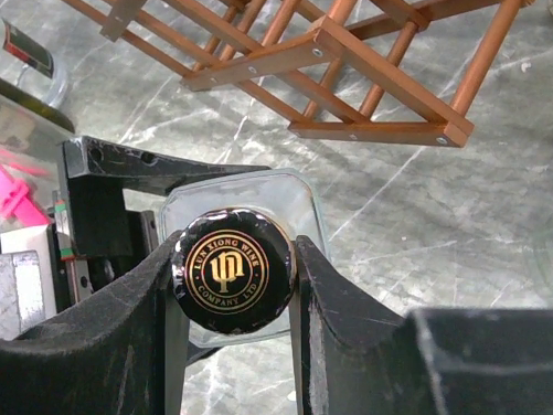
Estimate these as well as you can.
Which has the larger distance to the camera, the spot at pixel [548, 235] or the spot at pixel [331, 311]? the spot at pixel [548, 235]
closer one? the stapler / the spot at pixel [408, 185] The camera can't see the stapler from here.
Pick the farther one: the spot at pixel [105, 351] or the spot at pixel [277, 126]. the spot at pixel [277, 126]
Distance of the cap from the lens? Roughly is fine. 11 centimetres
